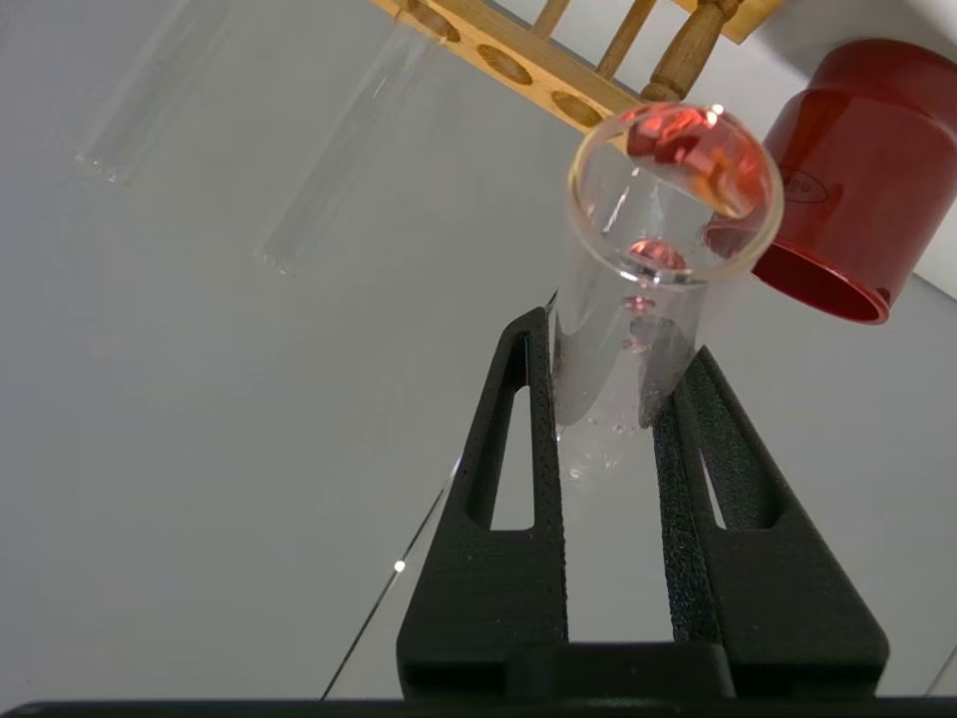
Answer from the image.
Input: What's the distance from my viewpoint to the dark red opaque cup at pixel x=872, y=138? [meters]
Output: roughly 0.237 meters
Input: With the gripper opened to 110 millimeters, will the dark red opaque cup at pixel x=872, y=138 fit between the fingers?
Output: yes
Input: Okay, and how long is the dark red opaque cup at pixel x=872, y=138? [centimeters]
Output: roughly 11.4 centimeters
